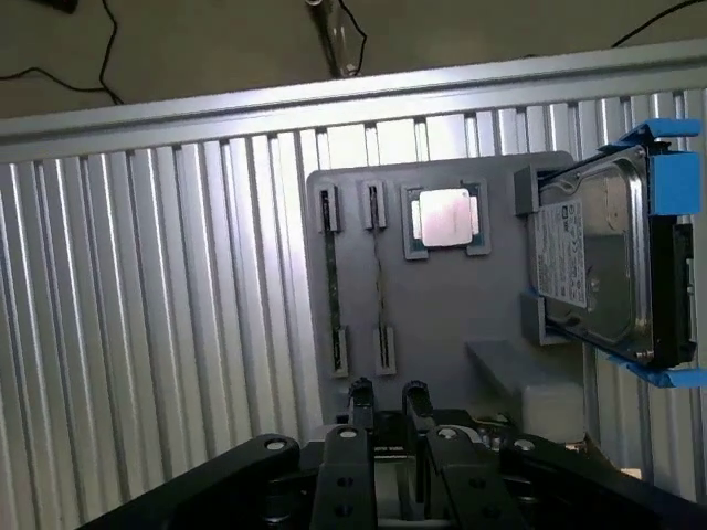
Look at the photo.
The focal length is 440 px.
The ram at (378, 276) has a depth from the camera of 0.336 m.
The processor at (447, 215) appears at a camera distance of 0.322 m.
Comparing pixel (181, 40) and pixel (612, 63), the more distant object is pixel (181, 40).
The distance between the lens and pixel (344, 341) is 0.323 m.
